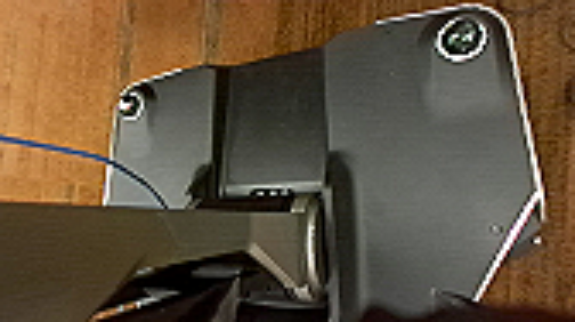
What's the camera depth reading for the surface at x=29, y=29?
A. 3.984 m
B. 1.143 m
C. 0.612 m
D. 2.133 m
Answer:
B.
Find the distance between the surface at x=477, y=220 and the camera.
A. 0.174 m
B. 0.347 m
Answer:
B.
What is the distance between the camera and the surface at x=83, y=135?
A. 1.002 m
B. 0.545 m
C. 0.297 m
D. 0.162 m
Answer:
A.
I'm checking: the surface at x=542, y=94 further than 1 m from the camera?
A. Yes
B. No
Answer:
B.
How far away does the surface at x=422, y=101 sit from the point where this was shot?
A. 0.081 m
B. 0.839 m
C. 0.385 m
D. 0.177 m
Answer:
C.
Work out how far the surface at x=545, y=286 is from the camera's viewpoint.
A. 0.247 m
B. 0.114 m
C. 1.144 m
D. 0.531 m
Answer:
D.
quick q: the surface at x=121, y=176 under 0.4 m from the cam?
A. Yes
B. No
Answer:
B.
